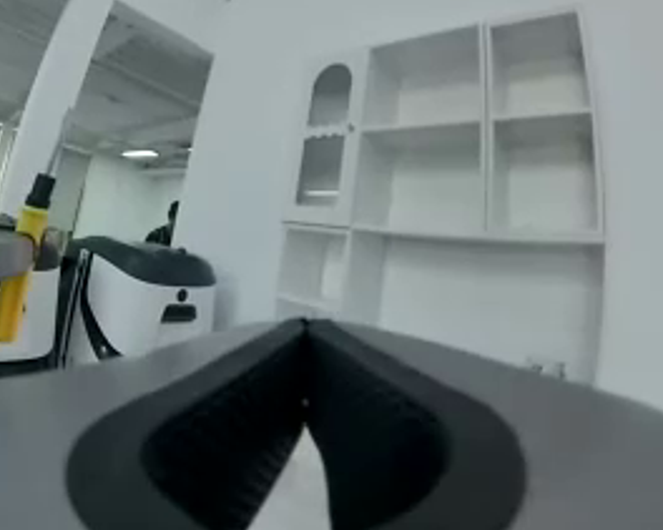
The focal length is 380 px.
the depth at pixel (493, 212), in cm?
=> It's roughly 95 centimeters from the lens.
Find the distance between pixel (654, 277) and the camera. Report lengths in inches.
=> Maybe 35 inches.
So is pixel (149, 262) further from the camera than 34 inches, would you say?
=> Yep.
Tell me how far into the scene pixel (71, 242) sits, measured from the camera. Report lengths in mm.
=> Looks like 1505 millimeters.
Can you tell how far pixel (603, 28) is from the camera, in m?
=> The camera is 0.91 meters from pixel (603, 28).
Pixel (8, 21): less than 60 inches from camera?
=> Nope.
